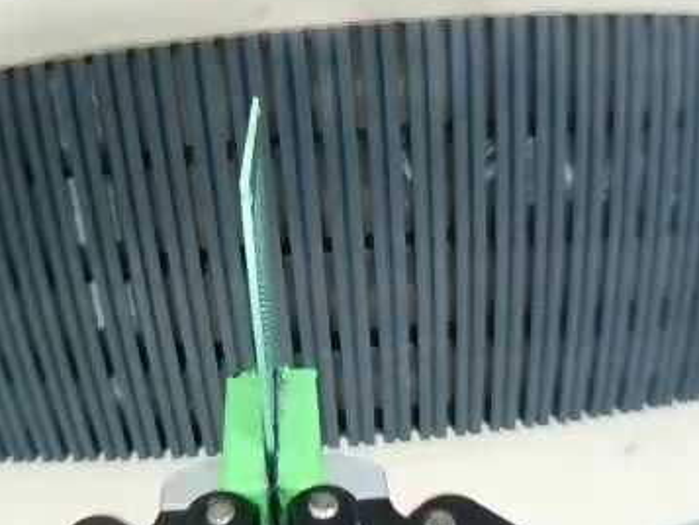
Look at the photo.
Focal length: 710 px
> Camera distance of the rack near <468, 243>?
10.6 inches
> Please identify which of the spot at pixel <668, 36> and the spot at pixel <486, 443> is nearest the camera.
The spot at pixel <668, 36>
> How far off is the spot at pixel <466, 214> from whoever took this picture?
10.3 inches
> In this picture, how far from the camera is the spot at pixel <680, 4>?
10.1 inches
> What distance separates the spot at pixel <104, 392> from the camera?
11.2 inches
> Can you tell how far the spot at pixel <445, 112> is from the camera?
9.8 inches
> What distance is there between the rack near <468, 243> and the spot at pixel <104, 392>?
6.4 inches
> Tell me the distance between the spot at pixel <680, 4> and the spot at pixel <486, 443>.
8.5 inches
